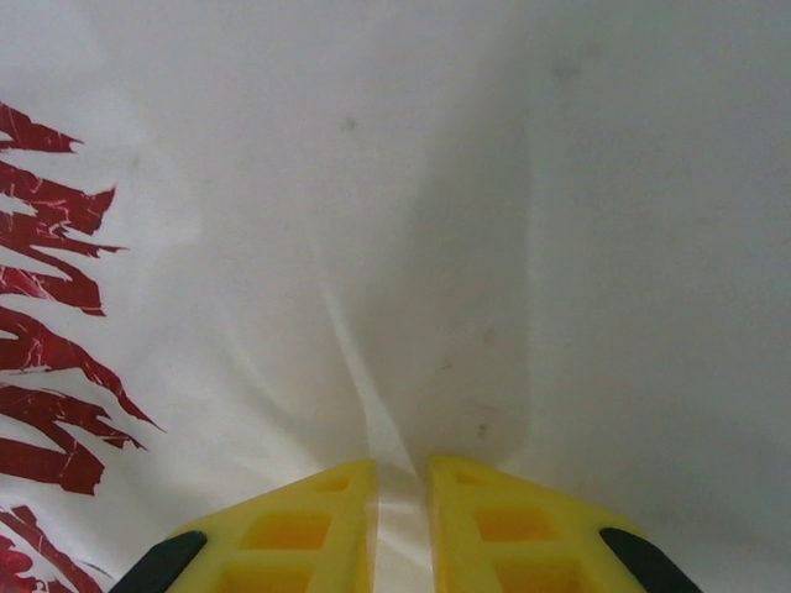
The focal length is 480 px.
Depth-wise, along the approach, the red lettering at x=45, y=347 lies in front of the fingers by 3.9 centimetres.
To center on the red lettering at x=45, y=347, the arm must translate left.
